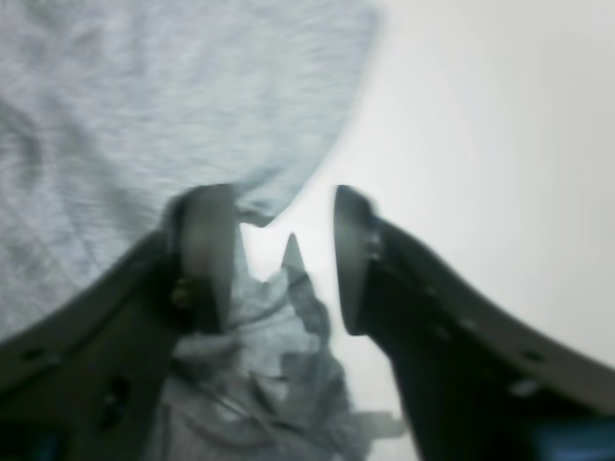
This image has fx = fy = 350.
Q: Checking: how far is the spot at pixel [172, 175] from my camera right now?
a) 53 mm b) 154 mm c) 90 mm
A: b)
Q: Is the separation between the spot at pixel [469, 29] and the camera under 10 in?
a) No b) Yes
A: b)
